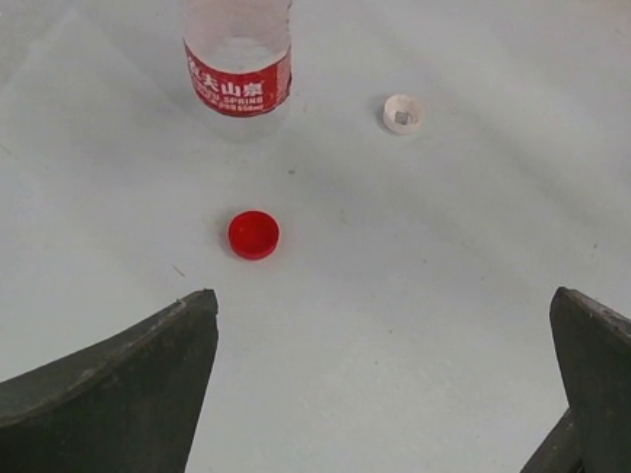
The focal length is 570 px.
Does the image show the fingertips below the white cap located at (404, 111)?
yes
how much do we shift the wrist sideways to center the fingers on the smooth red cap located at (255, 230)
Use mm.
87 mm left
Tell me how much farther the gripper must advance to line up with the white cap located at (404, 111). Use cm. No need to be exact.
28 cm
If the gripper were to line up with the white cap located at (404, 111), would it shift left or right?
right
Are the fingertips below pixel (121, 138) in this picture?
yes
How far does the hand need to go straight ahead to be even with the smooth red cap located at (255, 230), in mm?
160 mm
